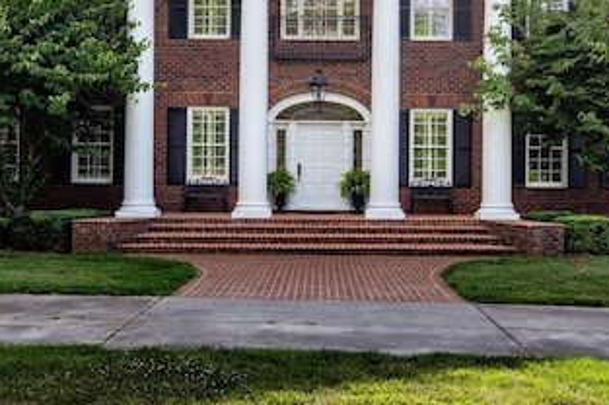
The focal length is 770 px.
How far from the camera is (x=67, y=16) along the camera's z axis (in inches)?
626

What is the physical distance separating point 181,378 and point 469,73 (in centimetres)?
1448

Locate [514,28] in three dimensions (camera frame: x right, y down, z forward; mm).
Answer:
(4946, -4099, 17759)

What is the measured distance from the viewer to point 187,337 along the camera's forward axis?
23.4 feet

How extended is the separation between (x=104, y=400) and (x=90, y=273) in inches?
260

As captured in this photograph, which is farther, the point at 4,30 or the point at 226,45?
the point at 226,45

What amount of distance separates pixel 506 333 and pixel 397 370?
209 cm

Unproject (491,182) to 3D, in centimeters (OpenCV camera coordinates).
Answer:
(423, -47, 1731)

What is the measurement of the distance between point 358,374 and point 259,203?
1152 cm

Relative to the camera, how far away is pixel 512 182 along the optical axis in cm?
1892

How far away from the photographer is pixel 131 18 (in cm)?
1712

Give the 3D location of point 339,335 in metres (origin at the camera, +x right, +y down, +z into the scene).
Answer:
(0.34, 1.26, 7.41)

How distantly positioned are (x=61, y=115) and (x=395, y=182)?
24.2 ft

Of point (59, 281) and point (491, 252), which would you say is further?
point (491, 252)

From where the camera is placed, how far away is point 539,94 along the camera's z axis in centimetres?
1657

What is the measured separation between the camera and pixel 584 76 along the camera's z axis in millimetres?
15968

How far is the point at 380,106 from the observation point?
17.2 meters

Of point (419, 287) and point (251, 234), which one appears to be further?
point (251, 234)

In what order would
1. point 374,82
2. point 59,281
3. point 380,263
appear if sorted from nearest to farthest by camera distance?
point 59,281 < point 380,263 < point 374,82

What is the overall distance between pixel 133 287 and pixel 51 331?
2705 mm

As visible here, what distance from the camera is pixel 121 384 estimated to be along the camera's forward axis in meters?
5.45

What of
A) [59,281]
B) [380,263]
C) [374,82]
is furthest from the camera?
[374,82]

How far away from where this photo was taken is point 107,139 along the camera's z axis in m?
19.1
